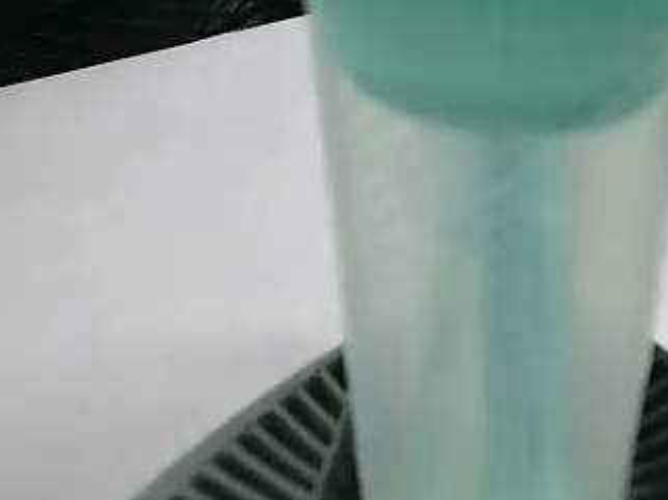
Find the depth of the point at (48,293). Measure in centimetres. 33.5cm
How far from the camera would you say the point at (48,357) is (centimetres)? 31.2cm
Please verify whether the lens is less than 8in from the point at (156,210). no
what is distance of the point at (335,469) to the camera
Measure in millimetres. 105mm
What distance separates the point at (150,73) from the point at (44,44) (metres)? 0.264m
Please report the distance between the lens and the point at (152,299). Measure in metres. 0.328m
